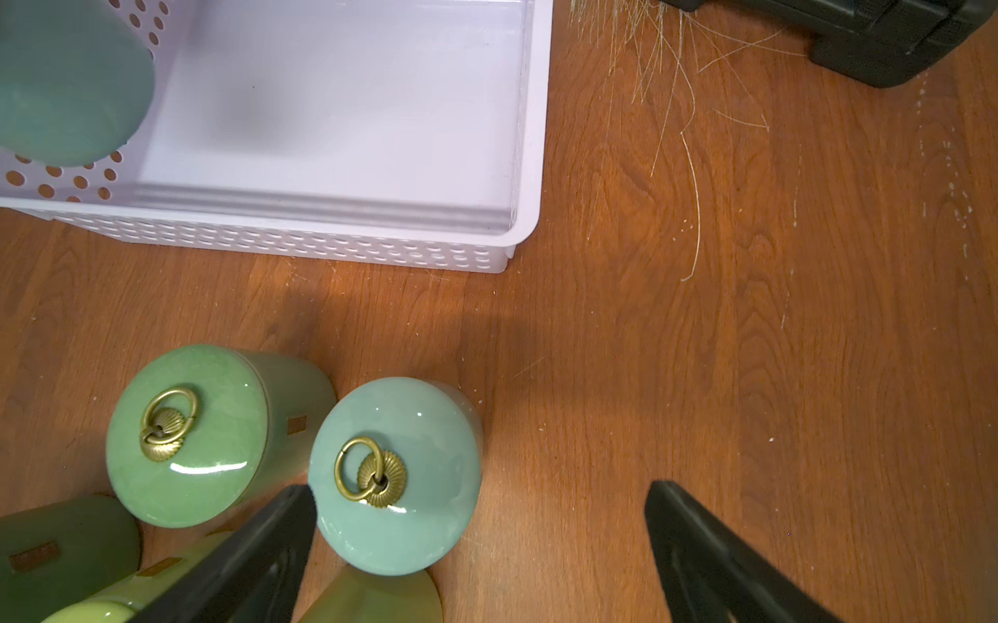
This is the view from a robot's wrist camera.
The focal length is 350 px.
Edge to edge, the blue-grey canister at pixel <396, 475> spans 3.1in.
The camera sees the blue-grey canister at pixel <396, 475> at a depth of 5.8in.
